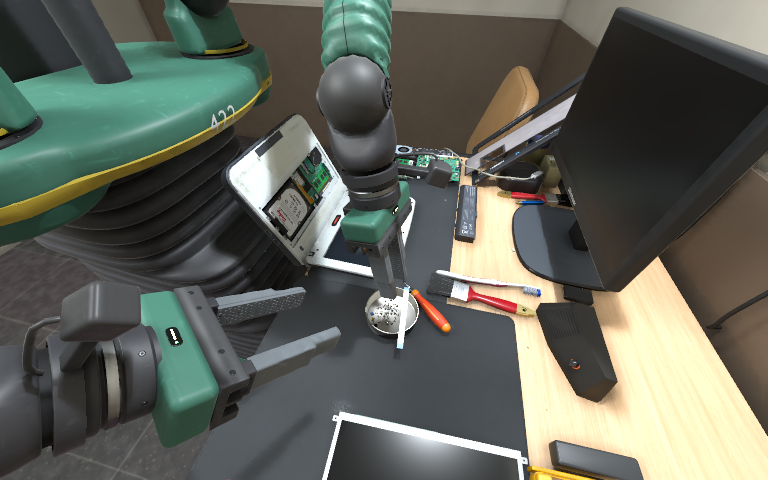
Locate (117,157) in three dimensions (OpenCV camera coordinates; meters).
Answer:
(-0.308, -0.095, 0.329)

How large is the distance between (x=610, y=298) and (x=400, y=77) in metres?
1.920

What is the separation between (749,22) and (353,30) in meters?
0.800

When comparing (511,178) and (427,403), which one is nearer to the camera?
(427,403)

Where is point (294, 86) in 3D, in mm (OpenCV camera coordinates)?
(-684, -1174, 2174)

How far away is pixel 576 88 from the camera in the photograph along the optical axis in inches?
47.54

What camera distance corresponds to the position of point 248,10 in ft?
6.203

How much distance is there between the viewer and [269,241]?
0.644 metres

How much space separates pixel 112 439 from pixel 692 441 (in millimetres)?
1533

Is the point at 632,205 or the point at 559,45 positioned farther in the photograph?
the point at 559,45

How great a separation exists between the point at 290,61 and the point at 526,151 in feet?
6.630

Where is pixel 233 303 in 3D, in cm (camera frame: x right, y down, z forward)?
(-14.6, 6.2, 27.6)

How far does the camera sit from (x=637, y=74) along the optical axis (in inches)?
15.05

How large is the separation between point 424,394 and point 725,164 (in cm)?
40.4

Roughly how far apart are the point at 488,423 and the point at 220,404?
0.340m

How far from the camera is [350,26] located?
26.2 centimetres

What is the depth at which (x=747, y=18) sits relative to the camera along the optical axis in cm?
54.3

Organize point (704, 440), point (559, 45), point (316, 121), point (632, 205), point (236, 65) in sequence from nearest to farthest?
point (632, 205) < point (704, 440) < point (236, 65) < point (559, 45) < point (316, 121)

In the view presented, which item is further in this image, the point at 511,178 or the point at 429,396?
the point at 511,178

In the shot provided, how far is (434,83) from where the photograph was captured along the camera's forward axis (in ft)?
6.389

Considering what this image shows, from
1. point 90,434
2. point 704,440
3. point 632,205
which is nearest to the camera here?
point 90,434

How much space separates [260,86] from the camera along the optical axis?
0.526m

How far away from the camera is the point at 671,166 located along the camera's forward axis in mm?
299
